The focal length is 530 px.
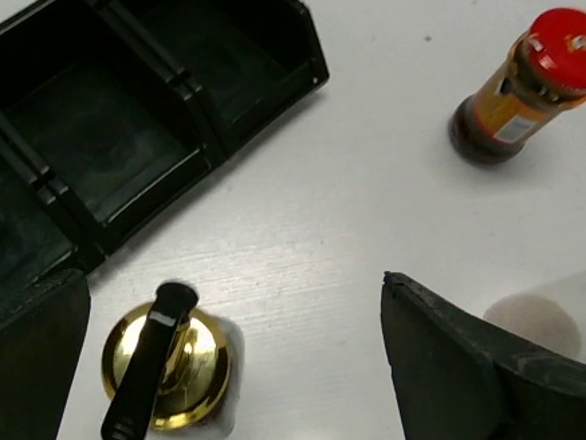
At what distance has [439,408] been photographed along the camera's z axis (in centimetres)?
10.4

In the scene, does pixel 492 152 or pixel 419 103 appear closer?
pixel 492 152

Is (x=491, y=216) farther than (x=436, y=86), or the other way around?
(x=436, y=86)

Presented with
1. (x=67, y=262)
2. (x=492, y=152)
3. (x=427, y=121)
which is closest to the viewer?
(x=67, y=262)

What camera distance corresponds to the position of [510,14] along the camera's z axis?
0.56 metres

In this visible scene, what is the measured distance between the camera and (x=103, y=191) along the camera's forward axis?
0.42 m

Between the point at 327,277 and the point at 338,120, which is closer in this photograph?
the point at 327,277

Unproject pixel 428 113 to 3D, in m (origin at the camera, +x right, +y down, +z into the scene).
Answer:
(0.125, -0.099, 0.500)

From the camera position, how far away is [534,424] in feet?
0.23

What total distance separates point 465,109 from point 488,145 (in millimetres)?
37

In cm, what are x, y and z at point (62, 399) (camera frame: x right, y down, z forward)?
(-5.8, 4.5, 12.7)

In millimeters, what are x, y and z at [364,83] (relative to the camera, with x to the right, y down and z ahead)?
(66, -127, 499)

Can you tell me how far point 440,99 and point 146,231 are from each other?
0.975 ft

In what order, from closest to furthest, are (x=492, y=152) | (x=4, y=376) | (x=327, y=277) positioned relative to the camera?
(x=4, y=376) → (x=327, y=277) → (x=492, y=152)

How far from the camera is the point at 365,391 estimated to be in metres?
0.41

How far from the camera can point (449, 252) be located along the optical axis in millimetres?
458

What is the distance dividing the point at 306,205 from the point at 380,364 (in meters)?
0.14

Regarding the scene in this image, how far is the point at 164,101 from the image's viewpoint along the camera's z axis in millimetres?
404

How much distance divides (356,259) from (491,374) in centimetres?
36.1

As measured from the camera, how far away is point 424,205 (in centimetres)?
46.9

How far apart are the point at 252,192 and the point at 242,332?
117 mm

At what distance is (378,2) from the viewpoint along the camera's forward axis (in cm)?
53.3

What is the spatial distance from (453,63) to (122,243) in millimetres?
357
